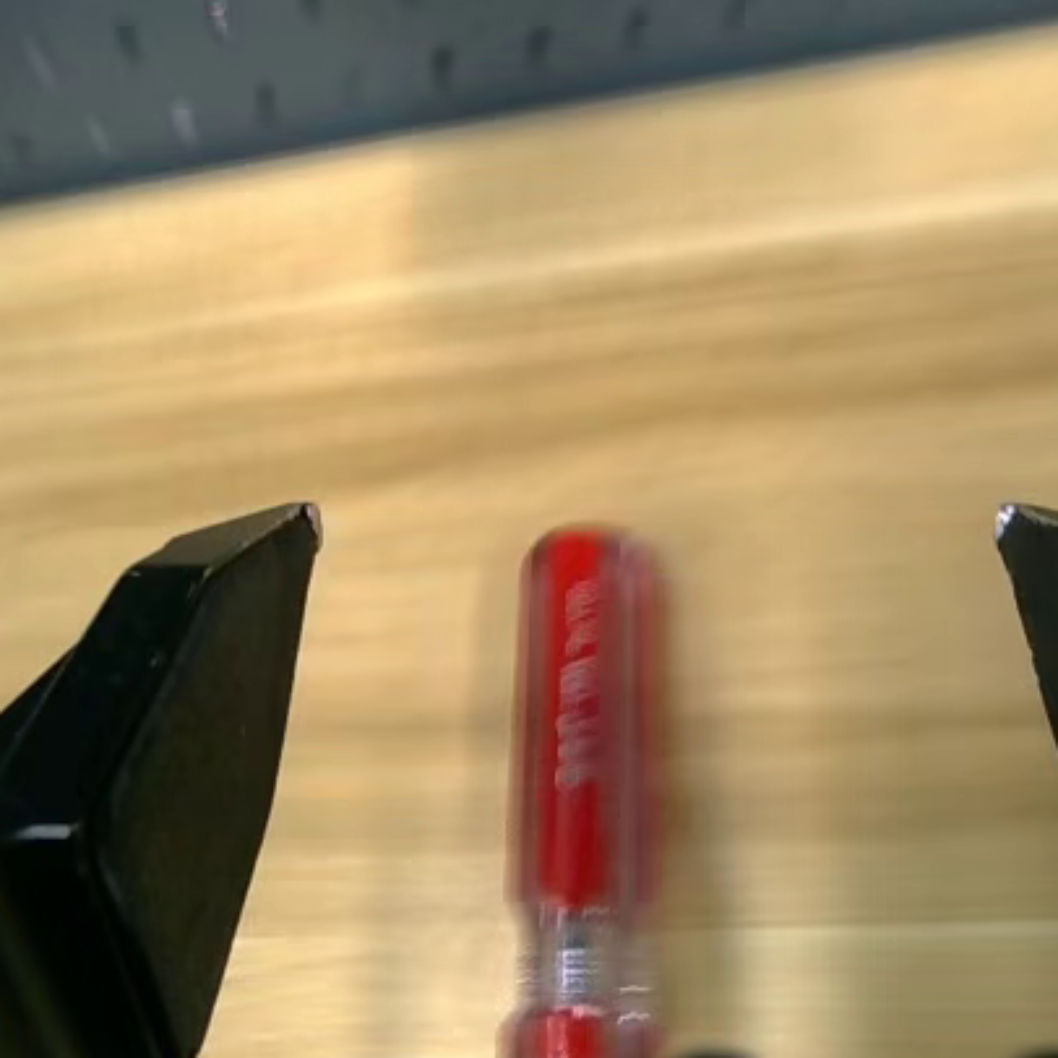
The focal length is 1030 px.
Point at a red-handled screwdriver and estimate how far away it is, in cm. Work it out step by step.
Pixel: (585, 785)
Opposite edges: (514, 804), (658, 810)
Apparent size = √((658 − 514)² + (810 − 804)²) = 144 px
Real size ≈ 2.2 cm
Distance from the camera = focal length × real size / apparent size = 1030 × 2.2 / 144 = 15.7 cm
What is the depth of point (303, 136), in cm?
27.5
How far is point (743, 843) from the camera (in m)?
0.156
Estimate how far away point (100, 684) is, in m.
0.069
